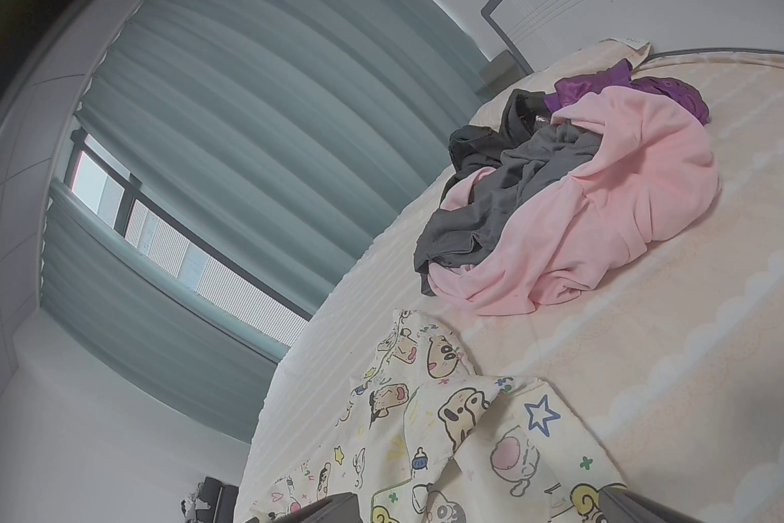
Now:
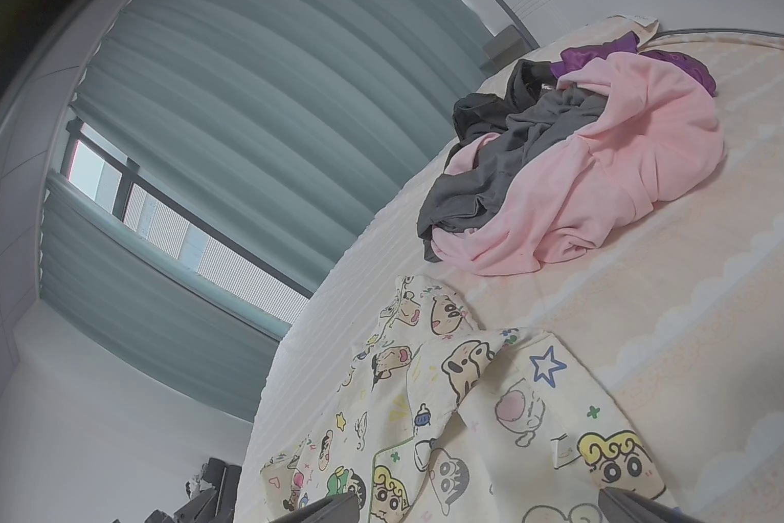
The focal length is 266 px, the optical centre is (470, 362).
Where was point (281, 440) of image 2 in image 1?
[279, 467]
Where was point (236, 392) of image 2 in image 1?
[233, 414]
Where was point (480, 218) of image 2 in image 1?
[476, 255]
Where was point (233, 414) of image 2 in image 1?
[230, 434]
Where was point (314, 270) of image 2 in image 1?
[313, 292]
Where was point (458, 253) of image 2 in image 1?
[455, 291]
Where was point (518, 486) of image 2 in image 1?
out of view
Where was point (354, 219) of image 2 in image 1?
[353, 242]
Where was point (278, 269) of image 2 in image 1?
[277, 291]
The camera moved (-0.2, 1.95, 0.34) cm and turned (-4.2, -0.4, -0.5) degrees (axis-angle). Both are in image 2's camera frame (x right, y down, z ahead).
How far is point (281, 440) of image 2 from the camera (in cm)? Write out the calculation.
Match in image 1: (279, 467)
Lens distortion: too large to triangulate
Estimated depth ~ 51.2 cm
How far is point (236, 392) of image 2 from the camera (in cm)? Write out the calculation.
Match in image 1: (233, 414)
Lens distortion: too large to triangulate
Estimated depth ~ 178.1 cm
